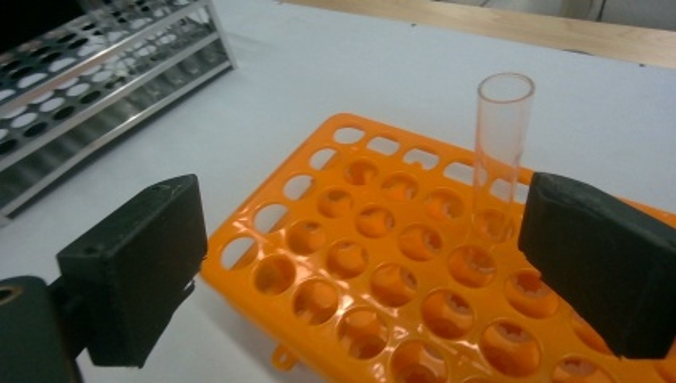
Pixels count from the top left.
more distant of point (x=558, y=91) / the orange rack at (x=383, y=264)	point (x=558, y=91)
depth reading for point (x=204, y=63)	34.5 centimetres
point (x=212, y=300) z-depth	19.9 centimetres
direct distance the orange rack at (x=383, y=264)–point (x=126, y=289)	10.0 centimetres
